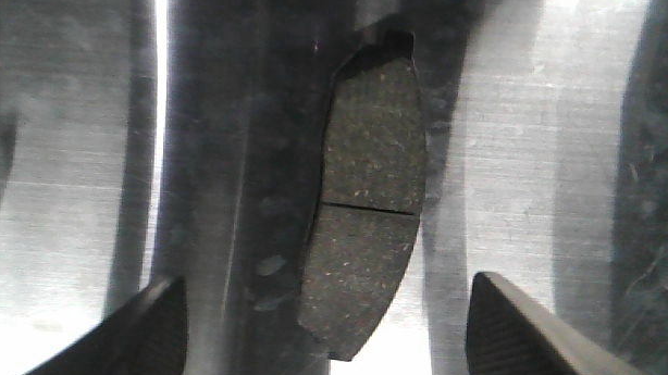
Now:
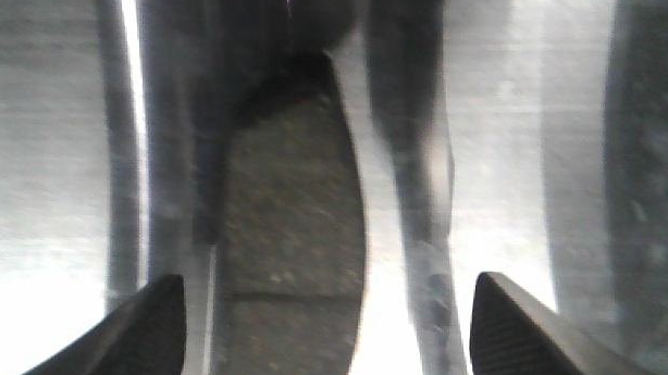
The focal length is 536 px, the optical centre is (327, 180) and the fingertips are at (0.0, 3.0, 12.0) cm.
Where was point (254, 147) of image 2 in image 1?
[355, 92]
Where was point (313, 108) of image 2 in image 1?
[402, 66]
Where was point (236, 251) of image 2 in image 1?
[331, 169]
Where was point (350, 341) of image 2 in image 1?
[407, 250]
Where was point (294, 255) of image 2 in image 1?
[373, 176]
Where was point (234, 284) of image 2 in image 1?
[324, 195]
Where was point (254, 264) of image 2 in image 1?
[341, 180]
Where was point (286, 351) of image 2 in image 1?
[356, 252]
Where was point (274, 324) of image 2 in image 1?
[350, 229]
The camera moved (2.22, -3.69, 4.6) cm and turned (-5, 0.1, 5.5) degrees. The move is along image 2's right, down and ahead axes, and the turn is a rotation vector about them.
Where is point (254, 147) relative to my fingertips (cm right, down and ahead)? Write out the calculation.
Match in image 1: (355, 92)
Lens distortion: small
Corrected for the turn = (355, 92) rotated by (5, -0.1, -5.5) degrees = (344, 41)
Disparity in y = 41 − 147 = -106 px
Pixels from centre = 41 − 180 = -139 px
Depth = (focal length × move down − pixels from centre × move ahead) ÷ disparity = (536 × (-3.69) − (-139) × 4.6) ÷ (-106) = (-1977.84 − (-639.4)) ÷ (-106) = -1338.44 ÷ (-106) = 12.6 cm
Right of the camera = (x − centre x) × depth ÷ focal length = (254 − 327) × 12.6 ÷ 536 = -1.7 cm
Down from the camera = (y − centre y) × depth ÷ focal length = (147 − 180) × 12.6 ÷ 536 = -0.8 cm
From the fingertips = (right, down, depth) − fingertips = (-1.7, -0.8, 12.6) − (0.0, 3.0, 12.0) = (-1.7, -3.8, 0.6) cm
Would the fingertips close on that exact spot? no
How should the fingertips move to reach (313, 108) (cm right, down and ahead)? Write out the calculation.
Match in image 1: (402, 66)
Lens distortion: small
Corrected for the turn = (402, 66) rotated by (5, -0.1, -5.5) degrees = (389, 9)
Disparity in y = 9 − 108 = -99 px
Pixels from centre = 9 − 180 = -171 px
Depth = (focal length × move down − pixels from centre × move ahead) ÷ disparity = (536 × (-3.69) − (-171) × 4.6) ÷ (-99) = (-1977.84 − (-786.6)) ÷ (-99) = -1191.24 ÷ (-99) = 12.0 cm
Right of the camera = (x − centre x) × depth ÷ focal length = (313 − 327) × 12.0 ÷ 536 = -0.3 cm
Down from the camera = (y − centre y) × depth ÷ focal length = (108 − 180) × 12.0 ÷ 536 = -1.6 cm
From the fingertips = (right, down, depth) − fingertips = (-0.3, -1.6, 12.0) − (0.0, 3.0, 12.0) = (-0.3, -4.6, 0.0) cm
Would the fingertips close on that exact spot? no
